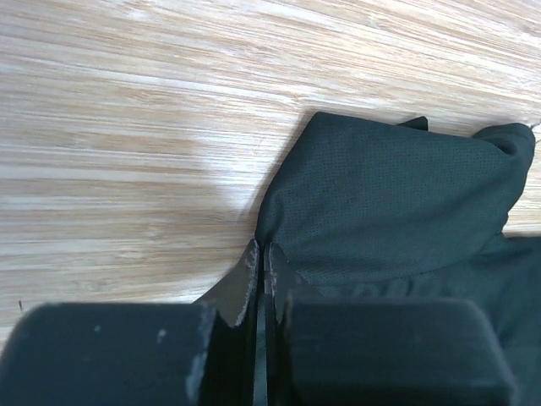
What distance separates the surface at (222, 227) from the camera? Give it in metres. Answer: 0.144 m.
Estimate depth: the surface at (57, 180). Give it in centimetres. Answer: 11.6 cm.
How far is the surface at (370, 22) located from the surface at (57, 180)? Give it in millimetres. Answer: 143 mm.
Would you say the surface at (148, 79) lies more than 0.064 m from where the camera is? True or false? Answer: True.
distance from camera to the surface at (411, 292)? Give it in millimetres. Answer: 196 mm.
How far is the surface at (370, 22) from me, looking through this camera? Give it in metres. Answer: 0.146 m.
